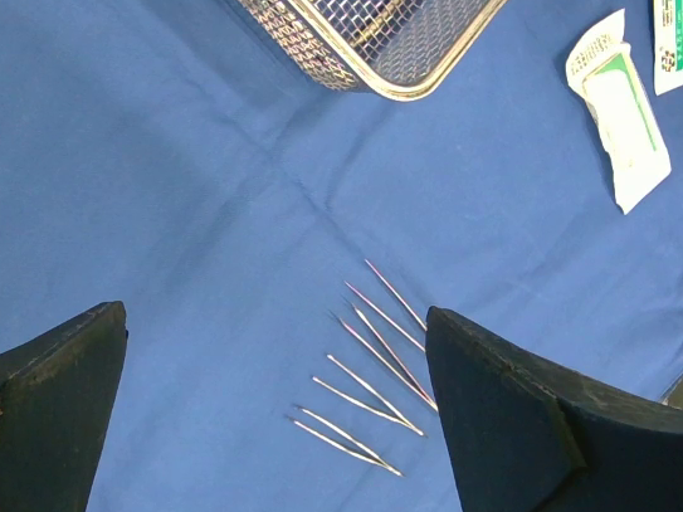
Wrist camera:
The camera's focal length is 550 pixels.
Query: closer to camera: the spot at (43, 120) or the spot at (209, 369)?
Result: The spot at (43, 120).
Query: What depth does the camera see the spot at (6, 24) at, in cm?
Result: 21.8 centimetres.
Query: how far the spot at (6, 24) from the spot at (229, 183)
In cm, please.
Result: 12.2 centimetres.
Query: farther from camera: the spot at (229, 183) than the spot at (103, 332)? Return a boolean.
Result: True
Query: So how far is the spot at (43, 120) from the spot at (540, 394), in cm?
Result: 23.6 centimetres.
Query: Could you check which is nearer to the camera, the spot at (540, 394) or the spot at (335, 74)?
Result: The spot at (540, 394).
